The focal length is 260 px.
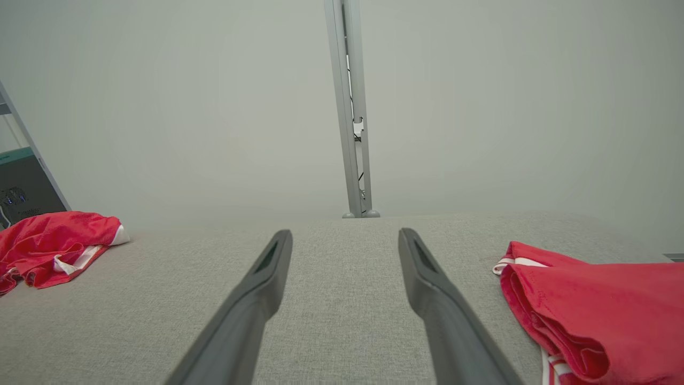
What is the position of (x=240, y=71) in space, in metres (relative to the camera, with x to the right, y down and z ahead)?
(-0.246, -0.302, 0.657)

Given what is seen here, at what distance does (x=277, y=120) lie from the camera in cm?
69.5

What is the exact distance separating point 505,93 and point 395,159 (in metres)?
0.291

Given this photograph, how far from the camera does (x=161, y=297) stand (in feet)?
1.028

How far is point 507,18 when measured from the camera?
54.0cm

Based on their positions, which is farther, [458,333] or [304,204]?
[304,204]

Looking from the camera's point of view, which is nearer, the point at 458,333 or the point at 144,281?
the point at 458,333

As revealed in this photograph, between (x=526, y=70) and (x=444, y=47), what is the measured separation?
18.8 centimetres

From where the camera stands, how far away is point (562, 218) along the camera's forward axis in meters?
0.402

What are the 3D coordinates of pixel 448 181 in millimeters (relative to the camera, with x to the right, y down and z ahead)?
(290, -29, 703)

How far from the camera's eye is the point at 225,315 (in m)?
0.067

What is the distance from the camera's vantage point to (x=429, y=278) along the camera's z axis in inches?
3.12

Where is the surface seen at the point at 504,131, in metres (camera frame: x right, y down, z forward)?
(0.398, -0.147, 0.630)

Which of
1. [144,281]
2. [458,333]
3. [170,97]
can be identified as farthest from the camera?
[170,97]

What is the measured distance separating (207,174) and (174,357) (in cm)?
63.0

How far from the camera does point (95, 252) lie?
0.441m

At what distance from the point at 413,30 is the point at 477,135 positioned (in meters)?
0.287

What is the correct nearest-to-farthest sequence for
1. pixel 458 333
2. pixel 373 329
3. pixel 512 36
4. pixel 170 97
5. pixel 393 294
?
1. pixel 458 333
2. pixel 373 329
3. pixel 393 294
4. pixel 512 36
5. pixel 170 97

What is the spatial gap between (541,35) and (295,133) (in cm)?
59.8

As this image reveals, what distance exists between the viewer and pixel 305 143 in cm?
71.0

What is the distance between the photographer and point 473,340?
60 mm

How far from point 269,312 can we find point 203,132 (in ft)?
2.523

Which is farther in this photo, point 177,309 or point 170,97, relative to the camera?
point 170,97
